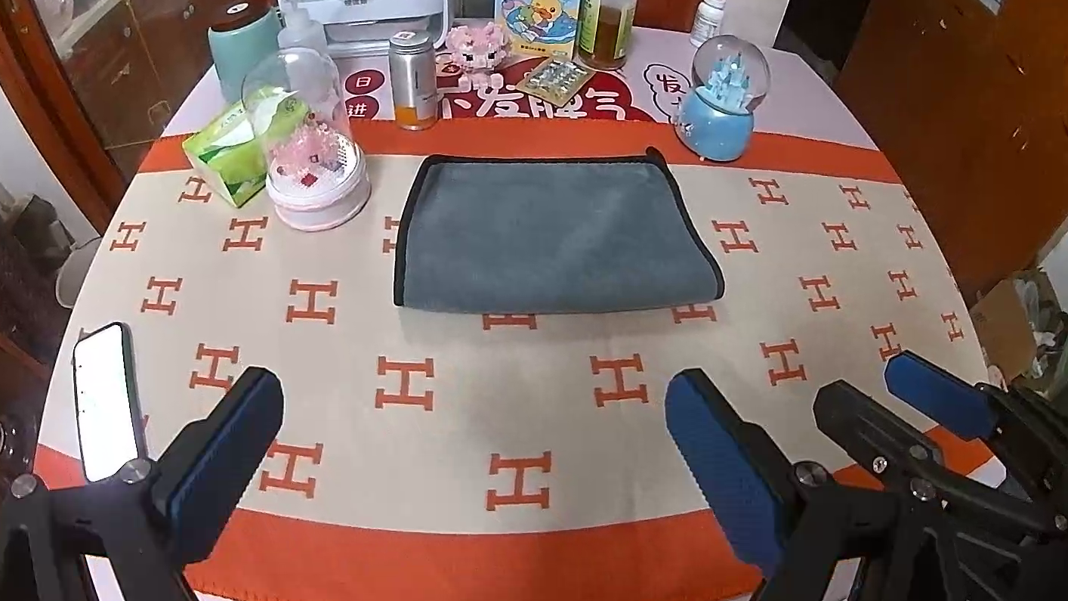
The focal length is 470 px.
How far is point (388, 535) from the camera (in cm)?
28.5
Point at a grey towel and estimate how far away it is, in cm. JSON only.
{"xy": [495, 236], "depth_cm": 43.4}
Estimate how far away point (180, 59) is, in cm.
96.4
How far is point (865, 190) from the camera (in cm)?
50.3
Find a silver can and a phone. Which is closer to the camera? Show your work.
Silver can: pixel (411, 51), depth ≈ 47.4 cm
Phone: pixel (109, 430), depth ≈ 30.3 cm
Depths: 30.3 < 47.4
Closer: phone
